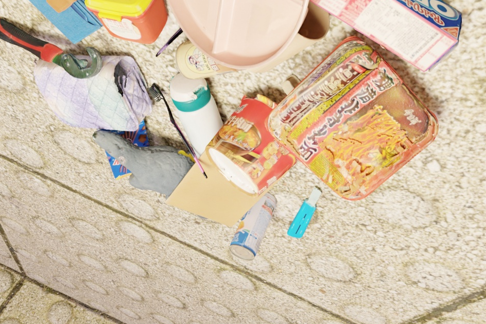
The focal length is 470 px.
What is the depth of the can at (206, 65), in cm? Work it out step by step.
Edges: (185, 41), (235, 71)
Actual size: about 8.2 cm
Apparent size = sqrt((235 - 185)^2 + (71 - 41)^2) = 58 px
Distance = focal length * actual size / apparent size = 470 * 8.2 / 58 = 66.4 cm
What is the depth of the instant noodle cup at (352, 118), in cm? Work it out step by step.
Edges: (307, 74), (398, 169)
Actual size: about 17.3 cm
Apparent size = sqrt((398 - 307)^2 + (169 - 74)^2) = 132 px
Distance = focal length * actual size / apparent size = 470 * 17.3 / 132 = 61.6 cm
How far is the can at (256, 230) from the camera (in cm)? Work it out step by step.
Edges: (269, 192), (239, 257)
Actual size: about 14.1 cm
Apparent size = sqrt((269 - 239)^2 + (257 - 192)^2) = 72 px
Distance = focal length * actual size / apparent size = 470 * 14.1 / 72 = 92.0 cm
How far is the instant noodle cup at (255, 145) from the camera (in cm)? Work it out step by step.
Edges: (274, 102), (221, 174)
Actual size: about 13.7 cm
Apparent size = sqrt((274 - 221)^2 + (174 - 102)^2) = 89 px
Distance = focal length * actual size / apparent size = 470 * 13.7 / 89 = 72.3 cm
